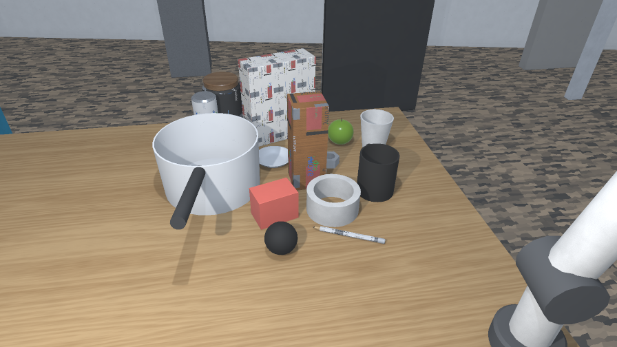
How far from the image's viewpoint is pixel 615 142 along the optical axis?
238.1cm

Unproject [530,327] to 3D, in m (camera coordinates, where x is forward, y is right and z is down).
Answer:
(0.529, 0.282, 0.195)

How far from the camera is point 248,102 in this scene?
935 mm

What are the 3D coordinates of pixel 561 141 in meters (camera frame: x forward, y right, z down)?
(2.379, 1.442, -0.182)

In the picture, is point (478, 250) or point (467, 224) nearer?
point (478, 250)

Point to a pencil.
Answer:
(350, 234)

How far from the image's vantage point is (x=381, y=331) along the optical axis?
23.66 inches

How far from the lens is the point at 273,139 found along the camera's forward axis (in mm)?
1006

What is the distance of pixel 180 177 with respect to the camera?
2.456 feet

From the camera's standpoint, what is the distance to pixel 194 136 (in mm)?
903

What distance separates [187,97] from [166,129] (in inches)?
80.24

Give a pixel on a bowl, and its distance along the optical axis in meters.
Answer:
[273,156], 0.957 meters

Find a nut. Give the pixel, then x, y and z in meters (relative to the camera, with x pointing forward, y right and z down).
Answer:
[332,160], at (0.919, 0.052, -0.030)

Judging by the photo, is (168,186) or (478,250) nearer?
(478,250)

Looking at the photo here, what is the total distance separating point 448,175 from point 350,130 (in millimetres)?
242

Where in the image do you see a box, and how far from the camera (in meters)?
[306, 137], 0.792 meters

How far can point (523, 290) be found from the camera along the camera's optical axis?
664mm

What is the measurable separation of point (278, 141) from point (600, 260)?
27.97 inches

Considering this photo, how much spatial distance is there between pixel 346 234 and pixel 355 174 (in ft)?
0.642

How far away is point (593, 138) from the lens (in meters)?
2.415
